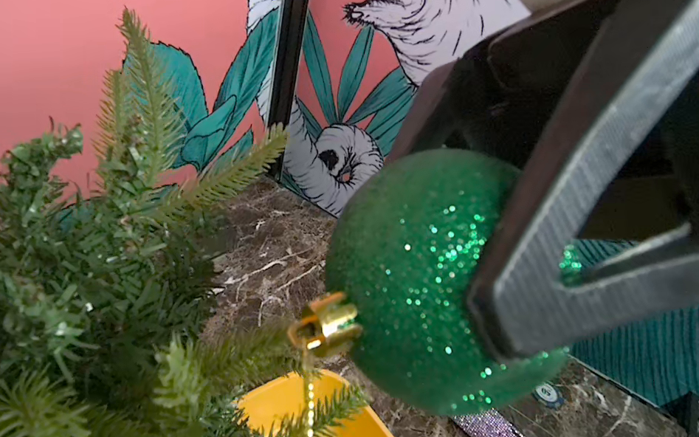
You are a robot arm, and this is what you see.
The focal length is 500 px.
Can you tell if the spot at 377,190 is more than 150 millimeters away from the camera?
nope
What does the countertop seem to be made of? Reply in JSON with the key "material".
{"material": "stone"}
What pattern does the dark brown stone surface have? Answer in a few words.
White marble-like veins
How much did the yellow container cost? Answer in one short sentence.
I can't tell its price from the photo.
